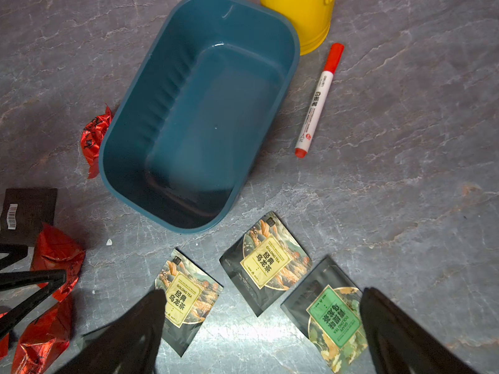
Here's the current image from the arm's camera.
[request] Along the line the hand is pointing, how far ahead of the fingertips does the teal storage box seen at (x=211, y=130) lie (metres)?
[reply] 0.224
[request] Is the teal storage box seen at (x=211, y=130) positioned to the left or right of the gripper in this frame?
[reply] left
